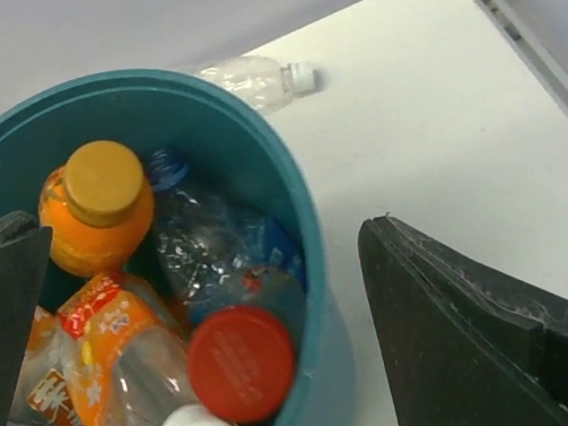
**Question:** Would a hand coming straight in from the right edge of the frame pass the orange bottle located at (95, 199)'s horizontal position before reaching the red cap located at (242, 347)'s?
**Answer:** no

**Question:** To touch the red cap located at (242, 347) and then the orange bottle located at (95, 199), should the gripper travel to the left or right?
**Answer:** left

